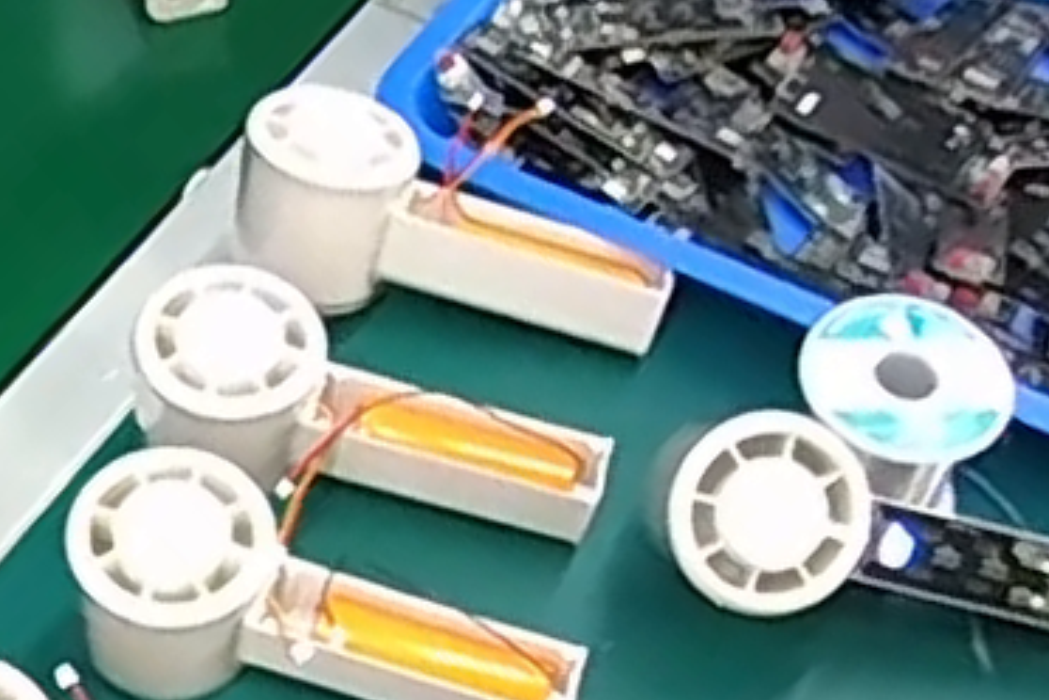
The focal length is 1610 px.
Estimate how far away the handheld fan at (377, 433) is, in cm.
50.5
